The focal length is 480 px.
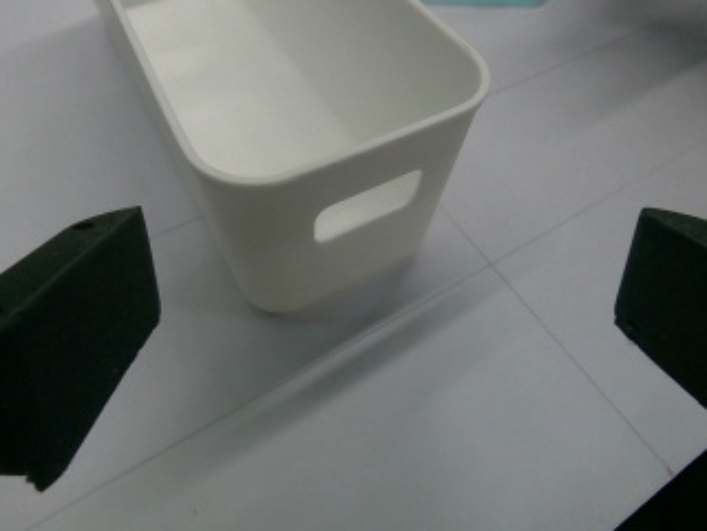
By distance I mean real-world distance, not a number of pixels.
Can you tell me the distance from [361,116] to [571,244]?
0.120 meters

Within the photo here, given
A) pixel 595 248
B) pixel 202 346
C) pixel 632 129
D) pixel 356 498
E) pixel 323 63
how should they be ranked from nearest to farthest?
pixel 356 498 < pixel 202 346 < pixel 595 248 < pixel 323 63 < pixel 632 129

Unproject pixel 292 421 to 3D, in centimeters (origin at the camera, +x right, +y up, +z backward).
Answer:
(-2.3, -5.9, -18.1)

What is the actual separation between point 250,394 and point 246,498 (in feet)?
0.120

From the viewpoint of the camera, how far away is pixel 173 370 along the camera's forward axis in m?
0.189

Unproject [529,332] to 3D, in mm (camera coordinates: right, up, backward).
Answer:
(75, -29, -205)

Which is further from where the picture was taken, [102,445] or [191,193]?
[191,193]

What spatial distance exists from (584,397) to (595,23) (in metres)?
0.271

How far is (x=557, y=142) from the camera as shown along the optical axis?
0.875ft

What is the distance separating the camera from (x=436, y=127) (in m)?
0.137

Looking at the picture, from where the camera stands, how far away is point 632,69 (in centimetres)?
30.4

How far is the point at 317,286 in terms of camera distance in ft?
0.616

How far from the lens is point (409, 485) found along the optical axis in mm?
170

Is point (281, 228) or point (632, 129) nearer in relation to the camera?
point (281, 228)

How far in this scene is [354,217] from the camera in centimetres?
23.1

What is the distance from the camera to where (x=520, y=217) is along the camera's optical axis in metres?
0.238

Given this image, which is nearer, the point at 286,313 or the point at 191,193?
the point at 286,313

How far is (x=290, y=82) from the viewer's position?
27.8 cm

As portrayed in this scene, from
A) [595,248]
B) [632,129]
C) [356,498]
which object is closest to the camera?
[356,498]

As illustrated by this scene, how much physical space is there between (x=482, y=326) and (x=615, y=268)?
75 mm

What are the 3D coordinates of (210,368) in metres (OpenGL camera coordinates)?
(-0.057, -0.041, -0.190)

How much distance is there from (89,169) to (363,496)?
20.3 centimetres

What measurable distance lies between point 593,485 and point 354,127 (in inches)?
7.53
